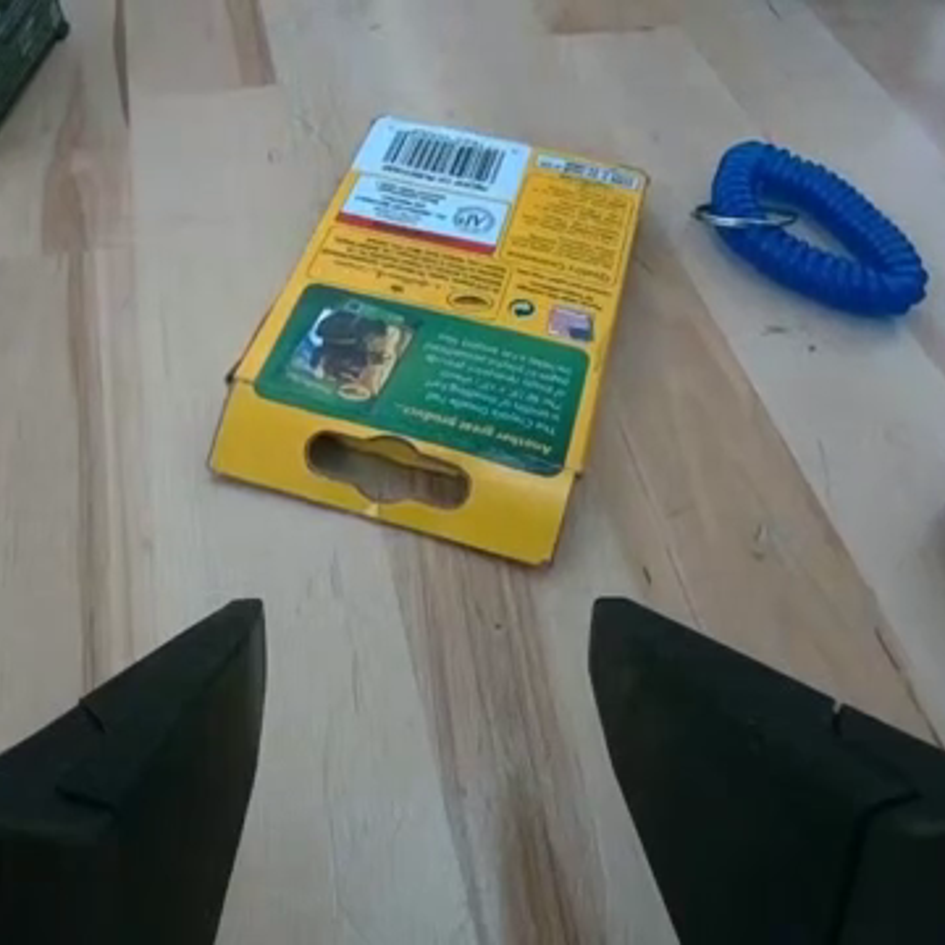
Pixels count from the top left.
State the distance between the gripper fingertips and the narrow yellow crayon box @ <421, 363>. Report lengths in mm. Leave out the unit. 76
